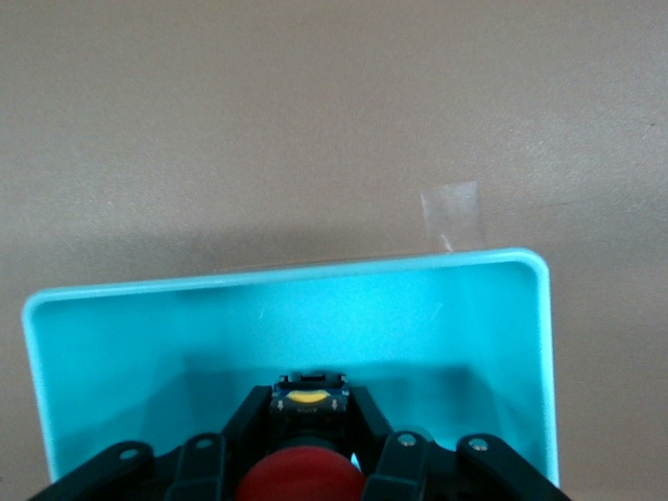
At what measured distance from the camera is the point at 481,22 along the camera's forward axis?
0.159 meters

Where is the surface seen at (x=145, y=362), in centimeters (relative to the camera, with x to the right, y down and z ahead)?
(-7.3, 4.1, 15.2)

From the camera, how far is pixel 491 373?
0.502 feet

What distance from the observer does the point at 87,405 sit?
0.122m

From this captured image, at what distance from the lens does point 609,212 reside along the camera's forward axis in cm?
16.3

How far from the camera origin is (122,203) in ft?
0.580

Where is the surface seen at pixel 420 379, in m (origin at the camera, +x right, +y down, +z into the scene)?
(0.036, 0.054, 0.174)

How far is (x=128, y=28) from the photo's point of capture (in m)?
0.170

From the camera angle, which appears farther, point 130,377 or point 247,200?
point 247,200

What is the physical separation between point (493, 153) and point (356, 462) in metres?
0.127

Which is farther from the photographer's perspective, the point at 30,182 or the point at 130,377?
the point at 30,182

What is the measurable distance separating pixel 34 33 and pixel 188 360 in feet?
0.510

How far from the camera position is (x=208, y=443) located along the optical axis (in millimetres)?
112

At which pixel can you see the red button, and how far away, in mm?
[301,478], 100 mm

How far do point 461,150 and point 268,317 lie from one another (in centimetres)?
10.7

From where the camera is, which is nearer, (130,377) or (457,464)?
(457,464)

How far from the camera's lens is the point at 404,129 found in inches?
6.52

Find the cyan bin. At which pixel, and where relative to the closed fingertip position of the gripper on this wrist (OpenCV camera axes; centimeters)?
[292,273], offset (-0.1, -5.7, -5.8)

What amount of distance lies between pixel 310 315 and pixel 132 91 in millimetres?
123
